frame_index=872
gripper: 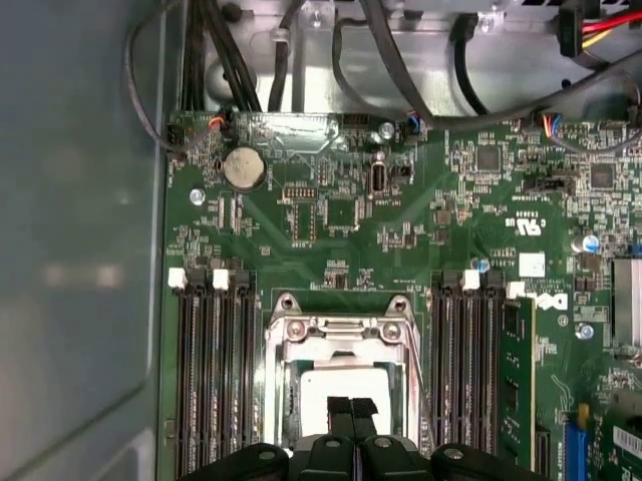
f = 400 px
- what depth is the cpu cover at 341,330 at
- Roughly 0.19 m
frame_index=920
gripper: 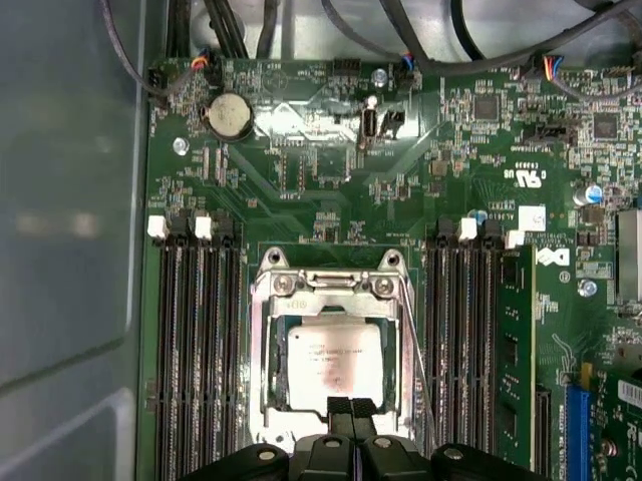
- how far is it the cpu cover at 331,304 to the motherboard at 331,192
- Roughly 0.05 m
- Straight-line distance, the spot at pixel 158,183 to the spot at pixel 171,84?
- Roughly 0.05 m
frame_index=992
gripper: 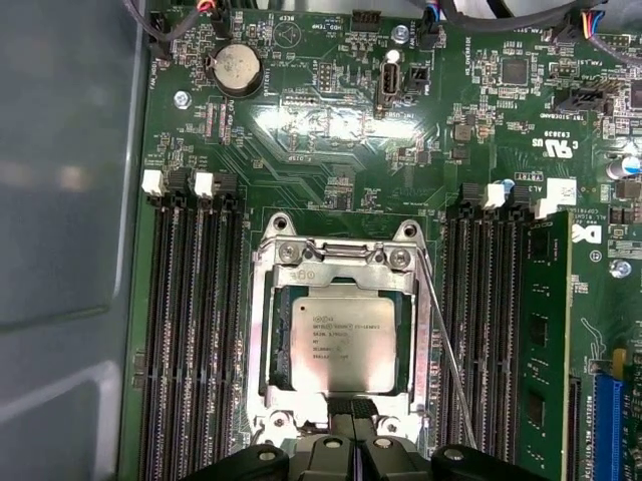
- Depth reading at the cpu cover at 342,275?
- Roughly 0.16 m
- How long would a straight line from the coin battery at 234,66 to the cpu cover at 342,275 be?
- Roughly 0.10 m
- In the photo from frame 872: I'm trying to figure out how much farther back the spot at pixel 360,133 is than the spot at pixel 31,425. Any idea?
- Roughly 0.09 m
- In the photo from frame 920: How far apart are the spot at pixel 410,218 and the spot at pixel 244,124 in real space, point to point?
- Roughly 0.09 m
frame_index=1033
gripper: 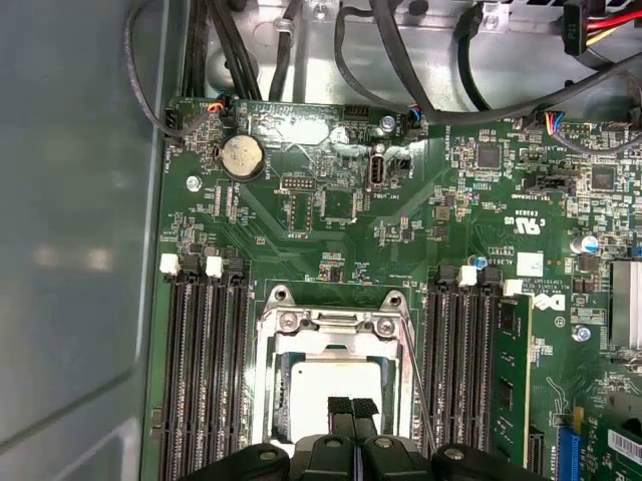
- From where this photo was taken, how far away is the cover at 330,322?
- Roughly 0.19 m
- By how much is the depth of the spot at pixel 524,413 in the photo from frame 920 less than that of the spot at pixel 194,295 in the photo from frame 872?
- 0.03 m
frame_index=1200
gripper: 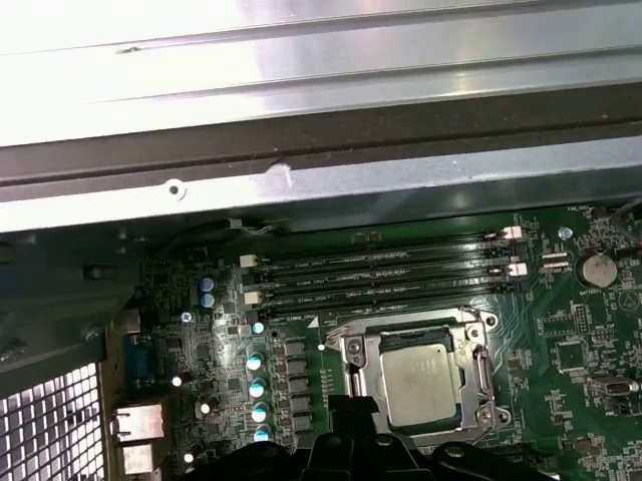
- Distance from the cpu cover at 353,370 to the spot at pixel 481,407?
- Roughly 0.08 m
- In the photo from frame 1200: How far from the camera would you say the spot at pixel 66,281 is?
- Roughly 0.13 m
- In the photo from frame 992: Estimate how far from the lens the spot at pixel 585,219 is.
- Roughly 0.17 m
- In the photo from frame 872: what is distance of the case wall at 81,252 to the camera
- Roughly 0.14 m
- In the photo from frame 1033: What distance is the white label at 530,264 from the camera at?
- Roughly 0.20 m
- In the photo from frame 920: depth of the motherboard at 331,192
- Roughly 0.19 m
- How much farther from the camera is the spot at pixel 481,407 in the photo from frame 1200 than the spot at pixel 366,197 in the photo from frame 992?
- 0.05 m
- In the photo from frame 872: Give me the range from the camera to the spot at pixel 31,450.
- Roughly 0.11 m
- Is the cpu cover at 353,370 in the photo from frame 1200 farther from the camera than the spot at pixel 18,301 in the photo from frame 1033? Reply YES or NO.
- YES
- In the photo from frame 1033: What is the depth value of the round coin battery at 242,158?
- Roughly 0.19 m
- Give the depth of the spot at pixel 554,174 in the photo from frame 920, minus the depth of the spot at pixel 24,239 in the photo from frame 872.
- 0.08 m
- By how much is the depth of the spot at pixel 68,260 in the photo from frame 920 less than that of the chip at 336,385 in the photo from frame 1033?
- 0.05 m
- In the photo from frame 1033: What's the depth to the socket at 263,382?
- Roughly 0.19 m
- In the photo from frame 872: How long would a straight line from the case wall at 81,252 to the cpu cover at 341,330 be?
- Roughly 0.12 m
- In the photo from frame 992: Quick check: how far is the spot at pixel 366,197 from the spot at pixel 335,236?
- Roughly 0.02 m
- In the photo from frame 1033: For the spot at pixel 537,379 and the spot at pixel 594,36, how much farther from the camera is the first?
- Roughly 0.03 m
